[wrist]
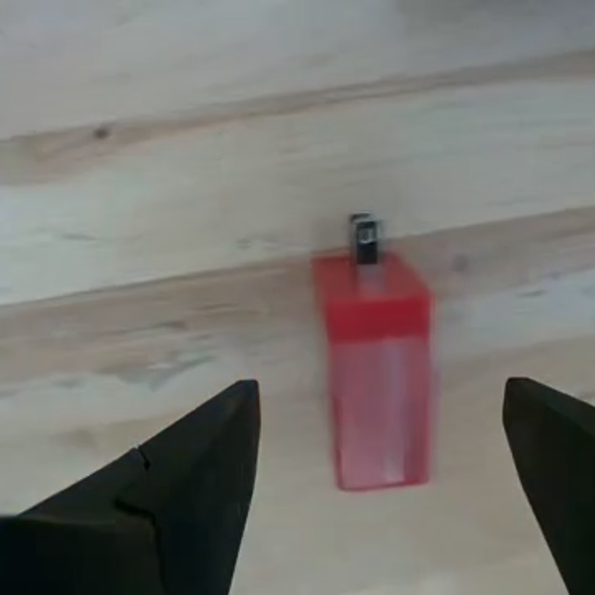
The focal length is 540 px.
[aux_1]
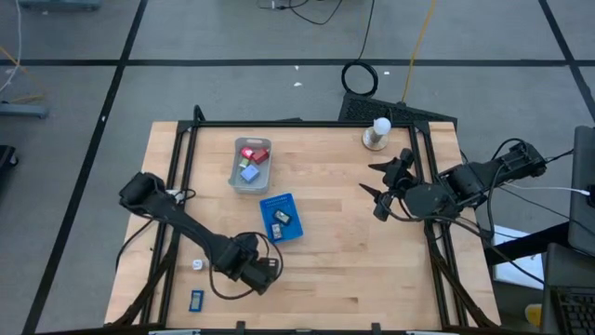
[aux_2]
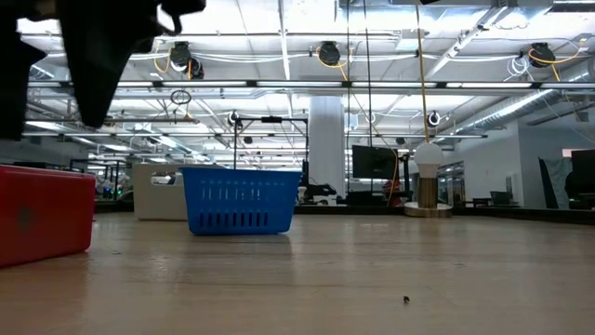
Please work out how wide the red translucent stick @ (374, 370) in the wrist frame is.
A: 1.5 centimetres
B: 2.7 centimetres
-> B
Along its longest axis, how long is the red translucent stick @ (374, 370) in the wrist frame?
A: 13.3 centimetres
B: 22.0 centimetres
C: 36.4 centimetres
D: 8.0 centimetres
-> D
